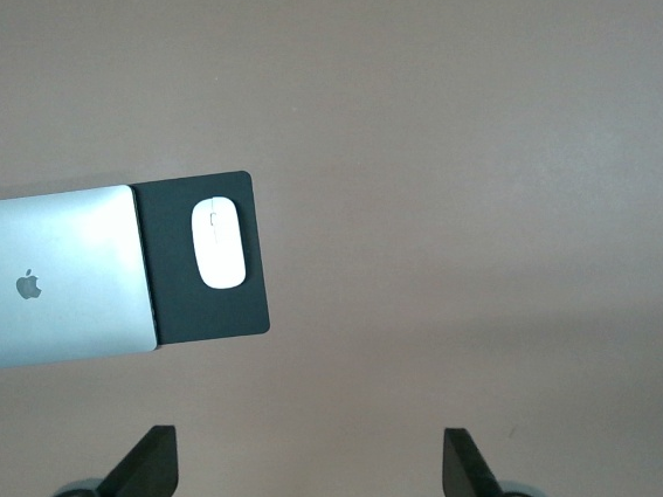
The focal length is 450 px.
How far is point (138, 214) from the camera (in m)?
0.567
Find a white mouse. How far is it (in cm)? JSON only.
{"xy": [215, 230], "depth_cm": 56.3}
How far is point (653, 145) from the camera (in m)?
0.569
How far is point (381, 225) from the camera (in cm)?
57.4
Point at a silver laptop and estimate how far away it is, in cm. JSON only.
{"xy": [55, 285], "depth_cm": 56.8}
